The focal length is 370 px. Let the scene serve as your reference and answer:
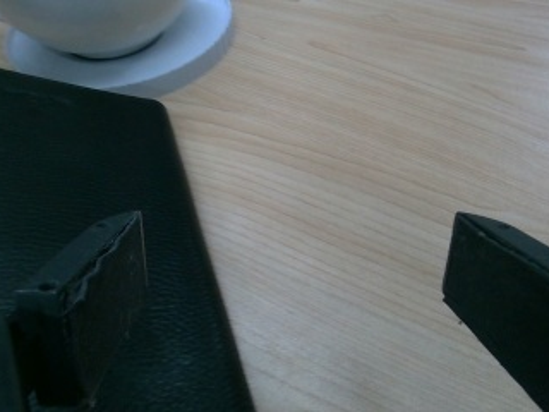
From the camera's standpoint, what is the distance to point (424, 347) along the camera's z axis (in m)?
0.152

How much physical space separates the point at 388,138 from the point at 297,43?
0.361ft

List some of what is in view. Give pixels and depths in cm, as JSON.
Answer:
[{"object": "case", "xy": [62, 172], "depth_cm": 15.9}]

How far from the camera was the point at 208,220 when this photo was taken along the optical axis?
0.188m

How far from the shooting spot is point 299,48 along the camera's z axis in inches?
10.70

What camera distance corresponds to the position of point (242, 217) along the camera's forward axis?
0.619 feet

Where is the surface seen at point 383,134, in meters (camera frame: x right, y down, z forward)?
(0.064, -0.042, 0.221)

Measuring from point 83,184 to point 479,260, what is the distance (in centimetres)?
15.2

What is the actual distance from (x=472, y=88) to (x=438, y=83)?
2.1 cm

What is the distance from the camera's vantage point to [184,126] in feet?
0.744

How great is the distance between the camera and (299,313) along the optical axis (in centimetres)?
16.0

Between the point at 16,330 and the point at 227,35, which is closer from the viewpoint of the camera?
the point at 16,330

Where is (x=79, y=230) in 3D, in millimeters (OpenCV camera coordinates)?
(-75, 10, 140)

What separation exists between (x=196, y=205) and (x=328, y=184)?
7.1cm

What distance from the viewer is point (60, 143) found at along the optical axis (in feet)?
0.551

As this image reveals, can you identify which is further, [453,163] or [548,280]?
[453,163]

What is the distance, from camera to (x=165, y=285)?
0.149m
